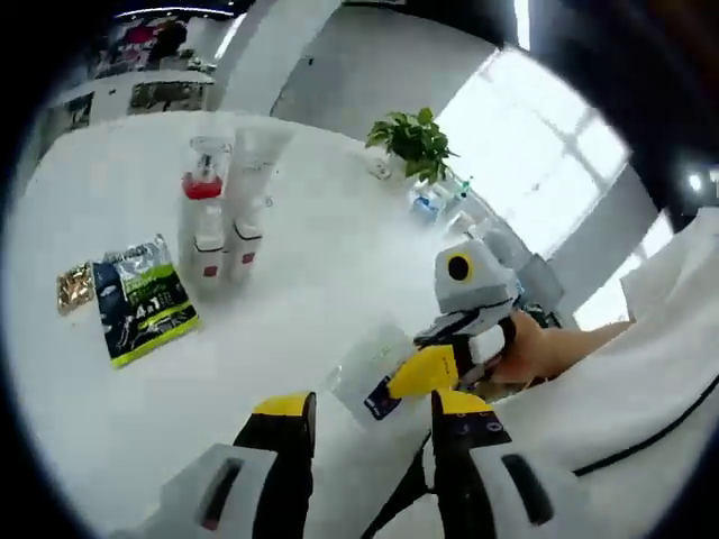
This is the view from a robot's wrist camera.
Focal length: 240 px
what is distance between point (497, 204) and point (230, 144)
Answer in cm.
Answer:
The real-world distance between point (497, 204) and point (230, 144) is approximately 230.5 cm.
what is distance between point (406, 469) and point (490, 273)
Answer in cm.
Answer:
The real-world distance between point (406, 469) and point (490, 273) is approximately 24.5 cm.
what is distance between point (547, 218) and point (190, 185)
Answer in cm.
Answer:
The real-world distance between point (547, 218) and point (190, 185) is approximately 245.5 cm.
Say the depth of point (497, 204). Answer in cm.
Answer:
In camera coordinates, point (497, 204) has a depth of 192.9 cm.
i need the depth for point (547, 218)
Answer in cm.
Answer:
The depth of point (547, 218) is 170.3 cm.
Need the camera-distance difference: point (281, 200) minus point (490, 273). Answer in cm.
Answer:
The depth of point (281, 200) minus the depth of point (490, 273) comes out to 24.6 cm.
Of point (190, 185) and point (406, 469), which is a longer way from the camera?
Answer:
Of point (190, 185) and point (406, 469), the one sitting further away is point (406, 469).
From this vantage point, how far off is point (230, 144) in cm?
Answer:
The camera sees point (230, 144) at a depth of 15.4 cm.
